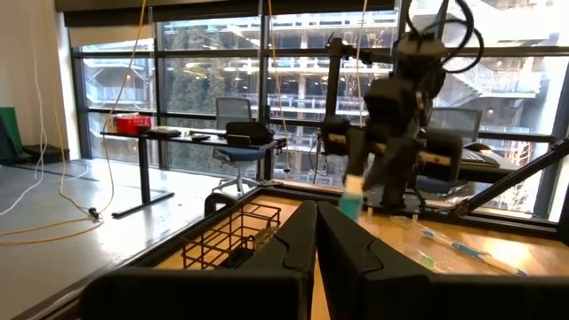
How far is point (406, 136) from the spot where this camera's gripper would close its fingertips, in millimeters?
313

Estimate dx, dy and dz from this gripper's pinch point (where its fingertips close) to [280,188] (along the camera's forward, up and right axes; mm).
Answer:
(734, -57, -30)

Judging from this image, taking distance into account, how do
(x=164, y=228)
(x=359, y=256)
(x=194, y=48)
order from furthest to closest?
1. (x=194, y=48)
2. (x=164, y=228)
3. (x=359, y=256)

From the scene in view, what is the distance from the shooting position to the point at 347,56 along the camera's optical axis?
4.099 ft

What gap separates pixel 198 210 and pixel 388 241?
2574 mm

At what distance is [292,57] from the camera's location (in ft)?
11.198

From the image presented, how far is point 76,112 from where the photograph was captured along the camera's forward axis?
4288 millimetres

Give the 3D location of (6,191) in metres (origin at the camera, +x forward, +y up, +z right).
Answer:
(3.054, -0.307, -3.006)

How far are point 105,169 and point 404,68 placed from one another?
459.7 centimetres

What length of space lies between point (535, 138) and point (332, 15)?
2429 mm

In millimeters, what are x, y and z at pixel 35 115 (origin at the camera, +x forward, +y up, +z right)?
(3963, 665, -3511)

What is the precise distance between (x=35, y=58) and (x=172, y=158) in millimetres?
2249

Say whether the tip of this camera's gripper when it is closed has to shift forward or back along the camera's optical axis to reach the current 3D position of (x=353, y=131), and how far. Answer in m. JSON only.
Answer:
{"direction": "forward", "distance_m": 0.292}

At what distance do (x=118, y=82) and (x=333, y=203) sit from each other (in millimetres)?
4351

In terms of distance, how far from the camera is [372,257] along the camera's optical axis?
6.4 centimetres

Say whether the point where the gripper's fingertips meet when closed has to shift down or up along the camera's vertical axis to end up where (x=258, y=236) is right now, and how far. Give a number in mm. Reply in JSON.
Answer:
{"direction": "down", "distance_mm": 80}

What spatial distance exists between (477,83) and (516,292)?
3.505 meters

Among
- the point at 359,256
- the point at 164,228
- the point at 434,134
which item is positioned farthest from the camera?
the point at 164,228

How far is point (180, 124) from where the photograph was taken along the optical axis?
3925 millimetres

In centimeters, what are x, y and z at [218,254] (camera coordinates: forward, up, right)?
(49.7, -15.9, -11.9)

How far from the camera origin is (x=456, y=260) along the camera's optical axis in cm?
51.8

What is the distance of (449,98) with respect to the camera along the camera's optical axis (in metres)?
2.961

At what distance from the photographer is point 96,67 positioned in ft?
13.534

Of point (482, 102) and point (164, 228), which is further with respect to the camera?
point (482, 102)

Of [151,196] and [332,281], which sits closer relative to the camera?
[332,281]

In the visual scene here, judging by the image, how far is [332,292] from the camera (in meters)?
0.078

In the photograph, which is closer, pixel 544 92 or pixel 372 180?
pixel 372 180
